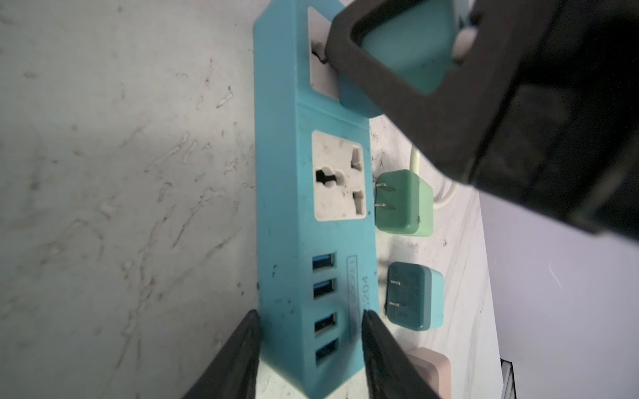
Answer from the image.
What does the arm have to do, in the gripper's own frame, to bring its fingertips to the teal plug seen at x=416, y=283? Move 7.3 centimetres right, 3.4 centimetres down and 5.3 centimetres forward.
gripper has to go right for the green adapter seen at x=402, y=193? yes
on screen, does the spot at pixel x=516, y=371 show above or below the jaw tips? In the image, the spot at pixel x=516, y=371 is below the jaw tips.
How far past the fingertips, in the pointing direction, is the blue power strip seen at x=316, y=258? Estimated 0.7 centimetres.
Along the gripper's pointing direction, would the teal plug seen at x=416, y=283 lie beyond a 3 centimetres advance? yes
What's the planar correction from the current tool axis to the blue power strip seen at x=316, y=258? Move 0.2 centimetres right and 2.8 centimetres up.
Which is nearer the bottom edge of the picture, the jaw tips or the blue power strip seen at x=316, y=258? The jaw tips are nearer the bottom of the picture than the blue power strip seen at x=316, y=258.
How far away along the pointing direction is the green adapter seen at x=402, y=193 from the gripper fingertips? 7.8 centimetres in the pointing direction.
